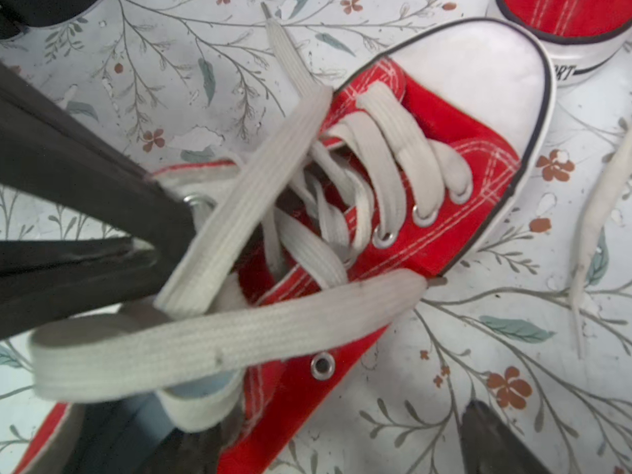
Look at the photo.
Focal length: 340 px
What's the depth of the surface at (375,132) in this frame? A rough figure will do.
about 11 cm

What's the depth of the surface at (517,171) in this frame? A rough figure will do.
about 11 cm

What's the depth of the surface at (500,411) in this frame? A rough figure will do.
about 13 cm

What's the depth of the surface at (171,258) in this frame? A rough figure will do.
about 9 cm

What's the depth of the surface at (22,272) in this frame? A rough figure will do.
about 8 cm

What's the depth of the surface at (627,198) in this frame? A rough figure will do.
about 14 cm

